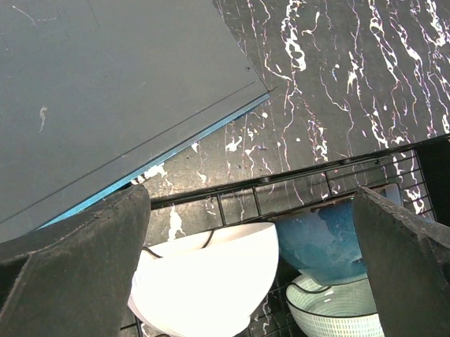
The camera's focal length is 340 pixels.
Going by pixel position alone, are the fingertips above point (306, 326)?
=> Yes
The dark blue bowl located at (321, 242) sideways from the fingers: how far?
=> Right: 52mm
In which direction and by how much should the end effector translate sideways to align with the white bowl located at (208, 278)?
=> Left: 27mm
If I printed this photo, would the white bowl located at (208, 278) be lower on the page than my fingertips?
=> Yes
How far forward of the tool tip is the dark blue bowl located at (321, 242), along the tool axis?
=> ~28mm
